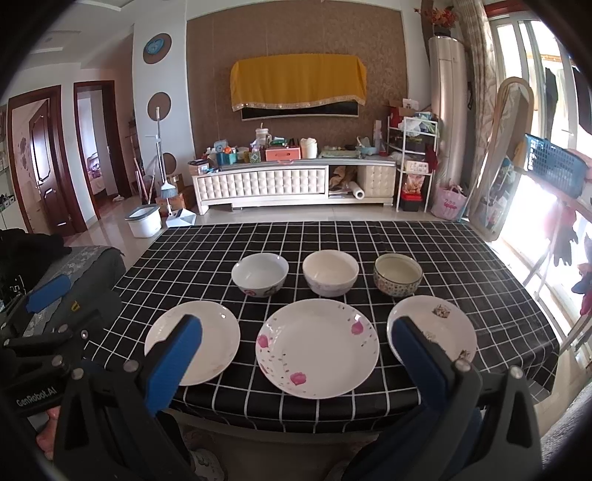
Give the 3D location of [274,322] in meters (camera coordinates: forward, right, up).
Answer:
(0.369, -0.037, -0.120)

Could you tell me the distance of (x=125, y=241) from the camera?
1661 mm

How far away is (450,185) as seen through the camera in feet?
5.354

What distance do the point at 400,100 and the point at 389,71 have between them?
313 mm

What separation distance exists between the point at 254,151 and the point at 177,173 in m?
1.008

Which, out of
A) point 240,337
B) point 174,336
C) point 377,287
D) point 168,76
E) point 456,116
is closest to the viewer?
point 174,336

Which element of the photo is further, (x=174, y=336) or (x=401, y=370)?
(x=401, y=370)

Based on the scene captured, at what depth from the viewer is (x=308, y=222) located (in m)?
0.735

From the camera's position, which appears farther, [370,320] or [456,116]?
[456,116]

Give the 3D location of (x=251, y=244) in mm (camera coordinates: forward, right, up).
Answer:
(636, -127, 19)

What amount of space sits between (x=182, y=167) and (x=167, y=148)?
0.287 m

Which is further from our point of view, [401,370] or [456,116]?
[456,116]

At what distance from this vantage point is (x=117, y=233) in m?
1.806

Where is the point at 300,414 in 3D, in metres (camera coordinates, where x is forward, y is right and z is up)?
(0.255, 0.005, -0.227)

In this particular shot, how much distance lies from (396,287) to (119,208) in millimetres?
3518

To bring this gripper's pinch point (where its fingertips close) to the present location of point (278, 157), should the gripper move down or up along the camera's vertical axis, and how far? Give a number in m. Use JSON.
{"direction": "up", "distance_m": 0.774}

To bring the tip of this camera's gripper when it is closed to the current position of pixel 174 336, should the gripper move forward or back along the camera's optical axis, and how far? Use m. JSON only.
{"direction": "back", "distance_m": 0.045}

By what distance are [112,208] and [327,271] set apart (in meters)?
3.623

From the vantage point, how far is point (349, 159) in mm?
1682

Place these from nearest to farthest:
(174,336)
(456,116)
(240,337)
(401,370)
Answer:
1. (174,336)
2. (401,370)
3. (240,337)
4. (456,116)

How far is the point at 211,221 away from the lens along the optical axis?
5.959ft

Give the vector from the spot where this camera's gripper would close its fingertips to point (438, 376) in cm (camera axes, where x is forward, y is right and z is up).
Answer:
(-6.8, 5.1, -0.9)

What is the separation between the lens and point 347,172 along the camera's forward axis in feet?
6.565

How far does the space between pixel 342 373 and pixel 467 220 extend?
213.3 cm

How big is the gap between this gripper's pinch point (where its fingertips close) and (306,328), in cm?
26.6

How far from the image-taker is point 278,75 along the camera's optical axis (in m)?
1.515

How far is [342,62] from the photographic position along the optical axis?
56.22 inches
